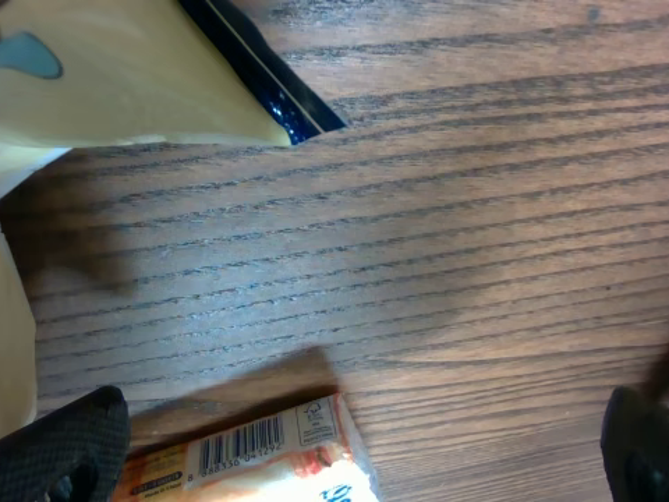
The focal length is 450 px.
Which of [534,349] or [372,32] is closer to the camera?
[372,32]

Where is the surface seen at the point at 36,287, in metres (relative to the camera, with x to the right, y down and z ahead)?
(-0.068, 0.008, 0.106)

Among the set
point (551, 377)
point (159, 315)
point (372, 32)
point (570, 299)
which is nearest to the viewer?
point (372, 32)

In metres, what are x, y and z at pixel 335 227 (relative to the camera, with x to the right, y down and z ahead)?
(0.000, -0.006, 0.115)

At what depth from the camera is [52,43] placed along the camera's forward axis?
0.063 m

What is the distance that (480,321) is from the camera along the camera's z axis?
145 millimetres

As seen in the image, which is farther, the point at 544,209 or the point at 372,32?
the point at 544,209

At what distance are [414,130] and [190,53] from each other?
5.5 centimetres

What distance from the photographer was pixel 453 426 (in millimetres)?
173

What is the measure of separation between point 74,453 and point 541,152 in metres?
0.121

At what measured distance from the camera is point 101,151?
9.3 cm

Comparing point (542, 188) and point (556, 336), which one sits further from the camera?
point (556, 336)

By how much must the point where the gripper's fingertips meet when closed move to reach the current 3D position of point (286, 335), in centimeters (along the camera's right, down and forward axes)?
(-1.7, -1.0, 3.5)

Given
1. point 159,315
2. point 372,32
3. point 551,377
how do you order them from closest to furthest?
point 372,32 < point 159,315 < point 551,377

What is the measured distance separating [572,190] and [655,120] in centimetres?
2.8

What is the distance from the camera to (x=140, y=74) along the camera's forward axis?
0.216 feet

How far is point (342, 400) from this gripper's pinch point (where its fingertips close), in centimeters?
4.9

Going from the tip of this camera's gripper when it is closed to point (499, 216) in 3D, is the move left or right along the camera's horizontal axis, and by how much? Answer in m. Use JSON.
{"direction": "right", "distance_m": 0.042}

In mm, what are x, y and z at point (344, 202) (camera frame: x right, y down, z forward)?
(3, -12, 111)

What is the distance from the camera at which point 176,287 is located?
0.114m

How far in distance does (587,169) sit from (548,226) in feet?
0.062

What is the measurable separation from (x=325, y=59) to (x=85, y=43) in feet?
0.148

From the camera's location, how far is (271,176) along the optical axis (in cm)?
10.4

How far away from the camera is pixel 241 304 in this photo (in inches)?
4.75

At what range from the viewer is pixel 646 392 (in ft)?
0.641

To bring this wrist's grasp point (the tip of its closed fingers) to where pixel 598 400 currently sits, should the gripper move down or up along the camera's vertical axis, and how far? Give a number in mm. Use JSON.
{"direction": "down", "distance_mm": 31}

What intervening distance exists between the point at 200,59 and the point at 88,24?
15 millimetres
